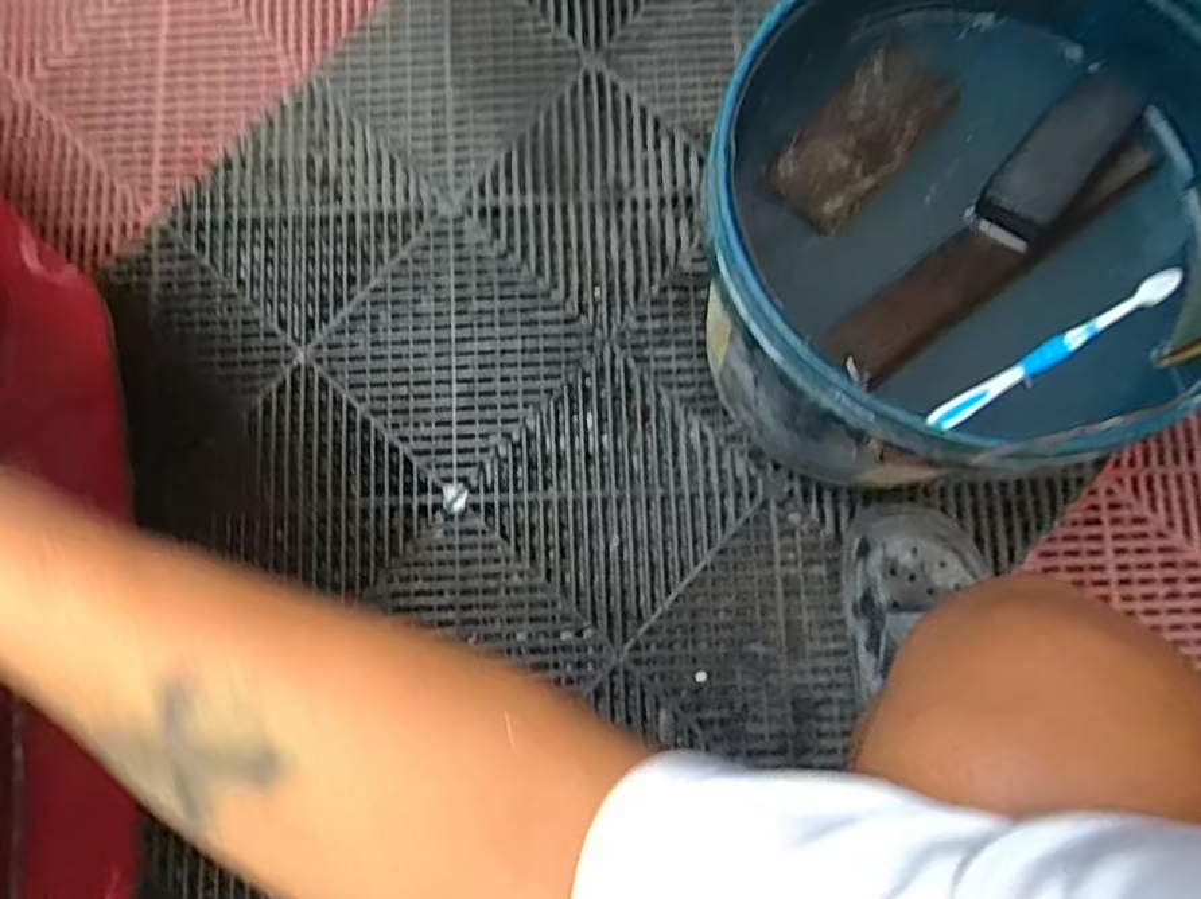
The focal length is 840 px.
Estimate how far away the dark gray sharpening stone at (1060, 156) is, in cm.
50.3
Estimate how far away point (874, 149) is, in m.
0.52
